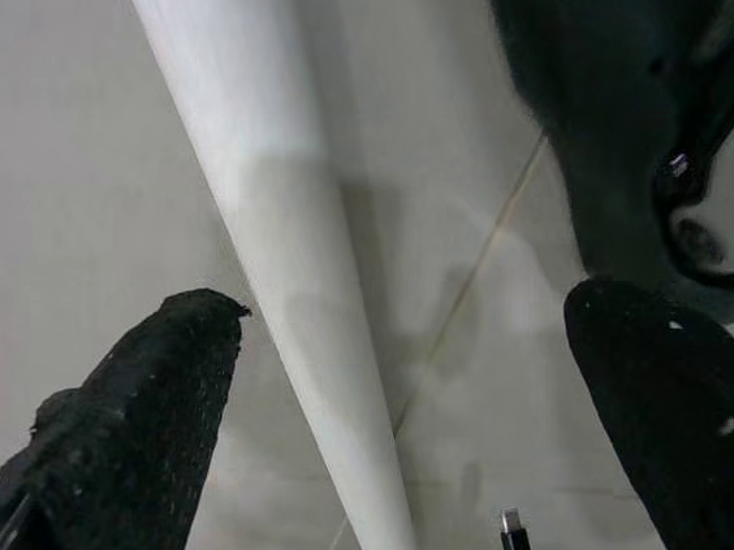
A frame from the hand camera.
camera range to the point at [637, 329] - 8.2 centimetres
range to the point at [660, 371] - 7.5 centimetres
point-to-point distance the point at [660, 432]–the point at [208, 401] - 6.7 centimetres
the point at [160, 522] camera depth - 7.1 centimetres
